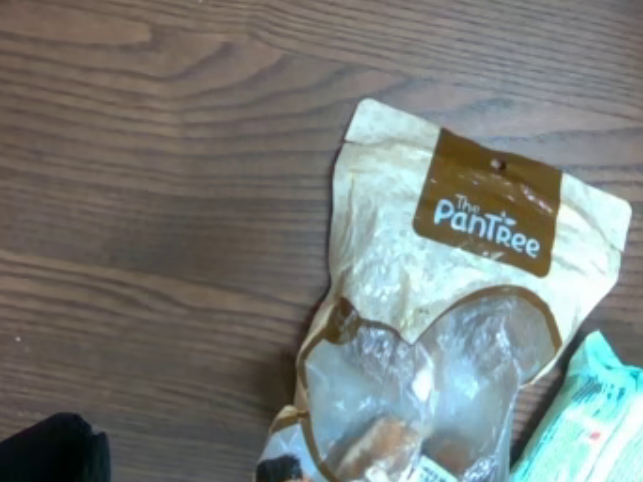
approach-axis distance from fingertips to the tan PanTree snack bag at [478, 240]	0.185 meters
the tan PanTree snack bag left-right offset from the jaws	right: 0.040 meters
